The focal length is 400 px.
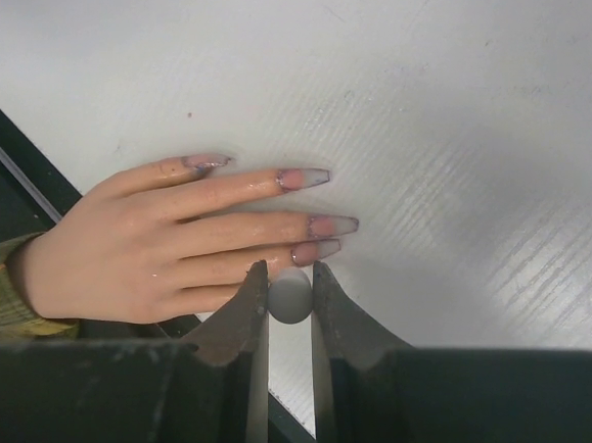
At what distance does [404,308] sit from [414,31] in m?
0.127

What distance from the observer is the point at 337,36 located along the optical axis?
196 mm

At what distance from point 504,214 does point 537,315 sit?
4.3 centimetres

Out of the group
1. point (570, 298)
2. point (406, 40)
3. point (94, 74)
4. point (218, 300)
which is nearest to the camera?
point (570, 298)

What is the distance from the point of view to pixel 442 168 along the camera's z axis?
0.176m

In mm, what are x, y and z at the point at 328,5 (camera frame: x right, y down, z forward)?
(16, -108, 198)

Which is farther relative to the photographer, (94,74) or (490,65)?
(94,74)

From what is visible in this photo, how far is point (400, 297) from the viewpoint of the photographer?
0.183m

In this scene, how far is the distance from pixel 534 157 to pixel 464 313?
7.2cm

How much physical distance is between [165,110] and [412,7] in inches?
5.77

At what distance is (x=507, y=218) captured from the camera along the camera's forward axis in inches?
6.54

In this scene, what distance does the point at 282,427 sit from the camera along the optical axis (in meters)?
0.213

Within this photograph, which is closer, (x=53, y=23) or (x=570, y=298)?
(x=570, y=298)

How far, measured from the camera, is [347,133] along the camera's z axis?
194mm

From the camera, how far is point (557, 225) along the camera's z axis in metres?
0.159

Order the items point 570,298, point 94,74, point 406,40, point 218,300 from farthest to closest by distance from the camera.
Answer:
point 94,74 → point 218,300 → point 406,40 → point 570,298

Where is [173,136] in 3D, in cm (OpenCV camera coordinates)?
(-7.2, -5.0, 23.5)

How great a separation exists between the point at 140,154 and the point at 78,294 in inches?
3.52

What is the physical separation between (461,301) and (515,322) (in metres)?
0.022

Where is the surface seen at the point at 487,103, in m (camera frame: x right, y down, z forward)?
(0.082, -0.050, 0.169)

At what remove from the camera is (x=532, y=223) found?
162 mm

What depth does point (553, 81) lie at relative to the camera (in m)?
0.160

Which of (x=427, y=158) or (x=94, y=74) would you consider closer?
(x=427, y=158)
